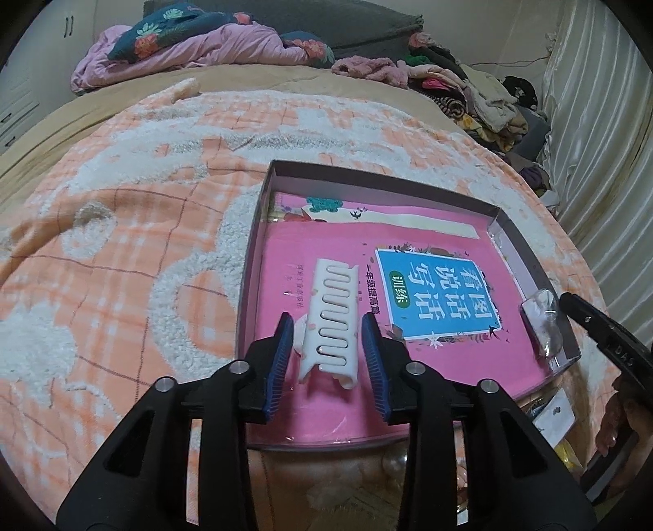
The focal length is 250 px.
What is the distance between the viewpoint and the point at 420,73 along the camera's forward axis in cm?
115.8

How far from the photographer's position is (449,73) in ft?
3.589

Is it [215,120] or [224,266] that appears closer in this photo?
[224,266]

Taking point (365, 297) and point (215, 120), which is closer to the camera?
point (365, 297)

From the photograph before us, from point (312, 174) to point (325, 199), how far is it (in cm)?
3.1

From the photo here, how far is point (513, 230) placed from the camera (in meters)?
0.261

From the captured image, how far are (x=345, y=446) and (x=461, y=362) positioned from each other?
0.123 meters

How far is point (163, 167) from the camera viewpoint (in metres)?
0.238

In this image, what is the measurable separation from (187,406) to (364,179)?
0.797ft

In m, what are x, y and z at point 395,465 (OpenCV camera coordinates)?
(0.039, 0.114, 0.101)

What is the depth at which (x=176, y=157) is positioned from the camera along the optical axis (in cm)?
25.6

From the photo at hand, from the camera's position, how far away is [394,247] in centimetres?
22.4

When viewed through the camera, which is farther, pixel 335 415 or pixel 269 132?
pixel 269 132

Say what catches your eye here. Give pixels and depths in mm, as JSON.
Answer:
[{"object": "shallow tray", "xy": [531, 261], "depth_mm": 230}]

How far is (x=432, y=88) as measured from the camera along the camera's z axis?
1185mm

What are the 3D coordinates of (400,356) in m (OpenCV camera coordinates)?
(0.027, 0.035, 0.085)

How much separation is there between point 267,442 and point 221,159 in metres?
0.285

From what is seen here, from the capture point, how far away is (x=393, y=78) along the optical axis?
3.402ft
